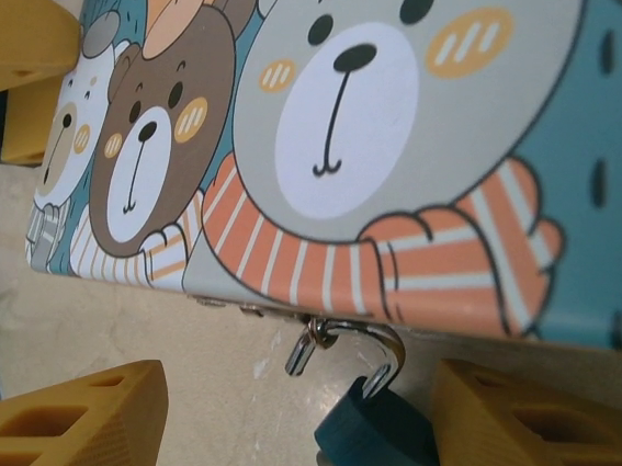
estimated 3D distance, pixel (207, 430) to pixel (99, 431)	10 centimetres
camera range to pixel (235, 136)	6 centimetres
pixel (99, 431) camera distance	7 centimetres
lens-to-pixel (268, 391) distance	14 centimetres
viewer distance to pixel (601, 147)	3 centimetres
